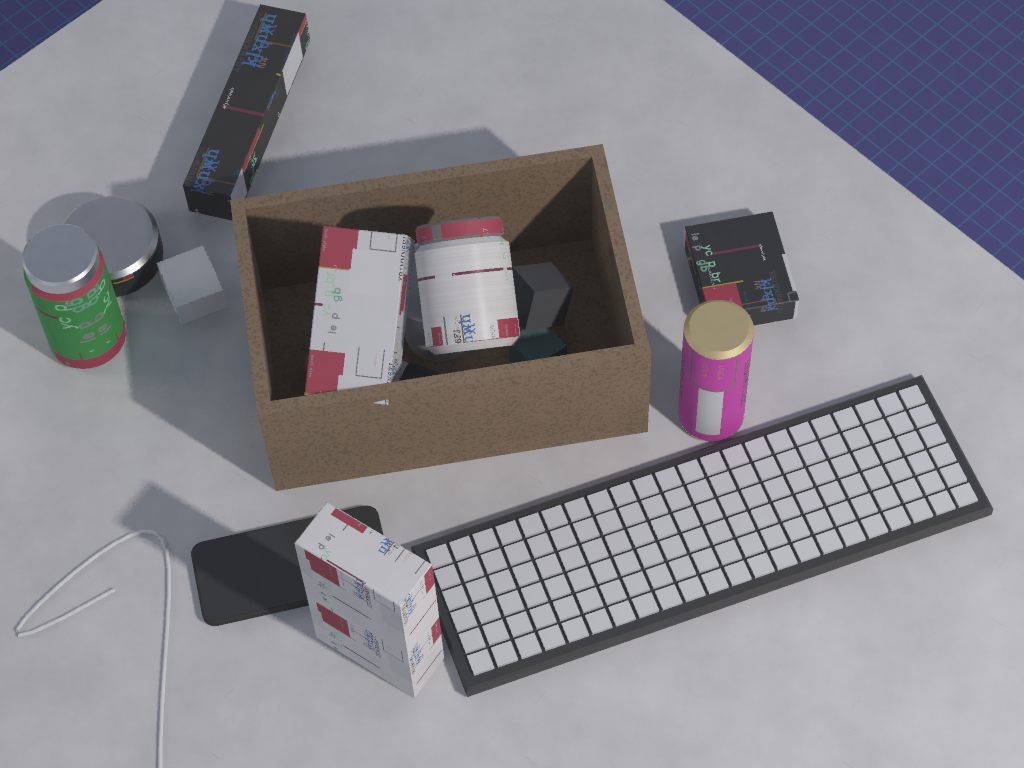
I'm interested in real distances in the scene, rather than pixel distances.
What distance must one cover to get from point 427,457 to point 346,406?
0.112 metres

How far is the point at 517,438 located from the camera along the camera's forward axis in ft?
6.107

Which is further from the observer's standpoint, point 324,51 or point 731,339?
point 324,51

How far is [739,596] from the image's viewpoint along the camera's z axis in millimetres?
1797

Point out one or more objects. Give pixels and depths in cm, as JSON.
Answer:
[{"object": "keyboard", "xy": [699, 533], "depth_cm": 182.1}, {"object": "jar", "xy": [73, 296], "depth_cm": 183.8}]

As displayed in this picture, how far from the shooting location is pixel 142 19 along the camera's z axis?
211.9 cm

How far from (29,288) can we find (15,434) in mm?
131

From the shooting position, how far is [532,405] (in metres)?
1.821

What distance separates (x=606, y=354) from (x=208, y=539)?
0.347 m

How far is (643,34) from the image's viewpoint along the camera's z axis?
2.095m

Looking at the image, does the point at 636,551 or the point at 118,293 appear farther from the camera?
the point at 118,293

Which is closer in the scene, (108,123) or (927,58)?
(108,123)

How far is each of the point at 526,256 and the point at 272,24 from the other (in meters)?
0.316

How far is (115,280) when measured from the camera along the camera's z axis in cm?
194.1

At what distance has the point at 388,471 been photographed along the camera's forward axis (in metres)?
1.872

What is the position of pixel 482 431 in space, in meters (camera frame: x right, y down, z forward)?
(-0.023, 0.037, 1.843)

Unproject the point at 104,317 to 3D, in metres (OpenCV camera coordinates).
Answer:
(-0.325, -0.053, 1.883)

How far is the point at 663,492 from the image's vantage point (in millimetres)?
1843
